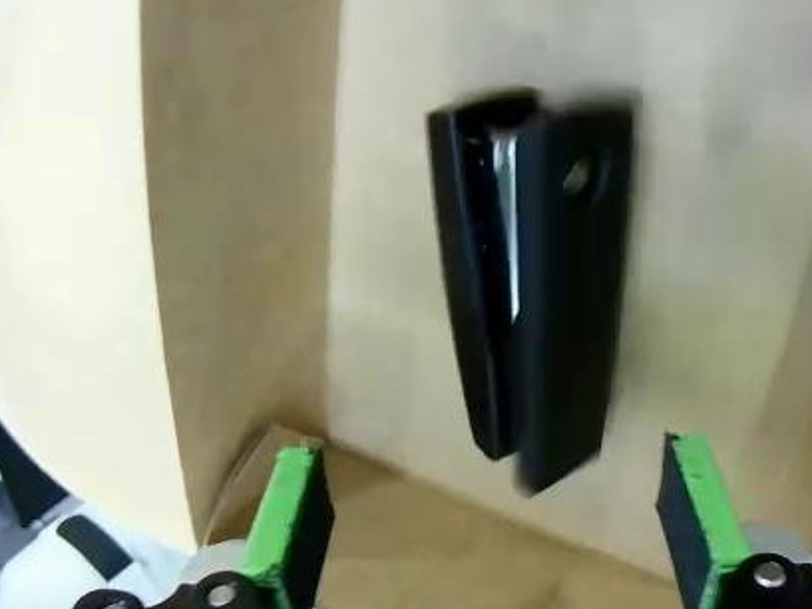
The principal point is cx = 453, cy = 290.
- Identify the stapler and give its position relative to the camera as x, y, z in centimeters, using the axes x right, y down, z forward.
= [2.2, 0.2, 19.8]
